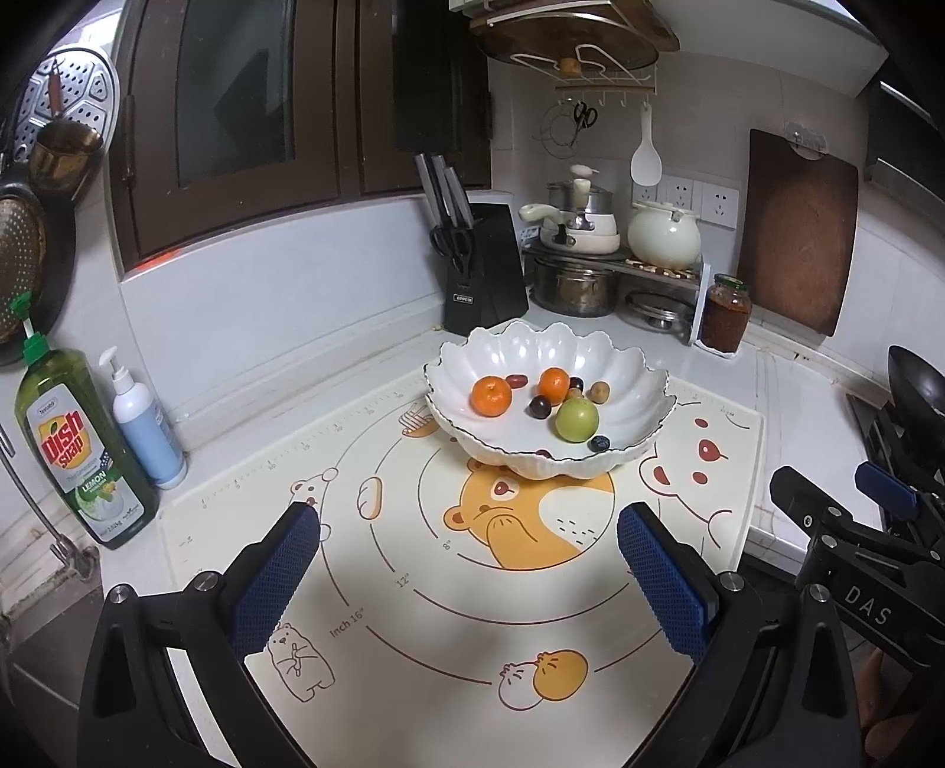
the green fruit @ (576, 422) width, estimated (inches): 1.9
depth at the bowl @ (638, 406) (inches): 16.2
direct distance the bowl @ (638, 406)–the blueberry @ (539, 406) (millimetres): 125
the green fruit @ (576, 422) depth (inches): 14.5
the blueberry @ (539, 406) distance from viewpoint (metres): 0.416
